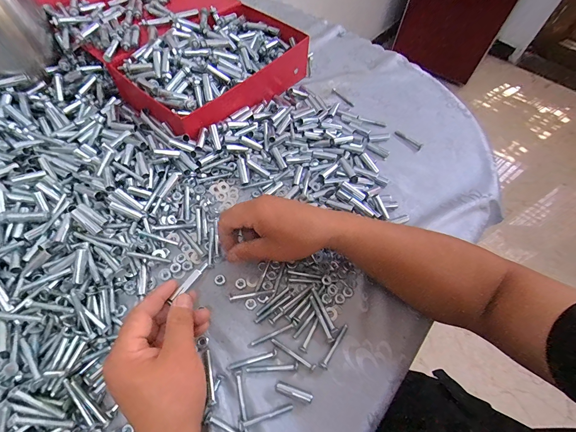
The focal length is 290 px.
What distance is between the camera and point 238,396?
30.9cm

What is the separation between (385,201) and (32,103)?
0.579 metres

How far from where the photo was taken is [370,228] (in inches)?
13.22

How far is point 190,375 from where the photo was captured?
244 millimetres

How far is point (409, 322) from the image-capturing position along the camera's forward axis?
0.362m

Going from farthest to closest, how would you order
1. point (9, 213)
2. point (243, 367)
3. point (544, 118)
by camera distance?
1. point (544, 118)
2. point (9, 213)
3. point (243, 367)

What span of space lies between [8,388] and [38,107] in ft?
1.345

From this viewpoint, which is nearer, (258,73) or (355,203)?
(355,203)

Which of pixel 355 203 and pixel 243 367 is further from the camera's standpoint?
pixel 355 203

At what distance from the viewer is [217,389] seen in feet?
1.023

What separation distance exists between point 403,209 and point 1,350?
506mm

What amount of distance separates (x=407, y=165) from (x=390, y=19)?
1660 millimetres

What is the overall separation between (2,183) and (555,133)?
7.442 ft

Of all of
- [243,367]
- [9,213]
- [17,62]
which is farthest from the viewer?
[17,62]

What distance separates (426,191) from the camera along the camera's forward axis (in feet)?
1.547

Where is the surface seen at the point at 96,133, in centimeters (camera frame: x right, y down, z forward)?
(-29.8, -12.9, 45.7)

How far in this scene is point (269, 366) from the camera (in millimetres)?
325

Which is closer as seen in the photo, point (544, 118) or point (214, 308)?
point (214, 308)

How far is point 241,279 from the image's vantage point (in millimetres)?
372

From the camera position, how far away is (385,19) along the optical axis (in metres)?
1.708

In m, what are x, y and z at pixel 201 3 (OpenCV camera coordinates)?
(-0.175, -0.432, 0.598)

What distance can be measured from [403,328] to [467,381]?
919mm

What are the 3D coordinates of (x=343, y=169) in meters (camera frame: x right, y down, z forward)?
(0.087, -0.073, 0.465)
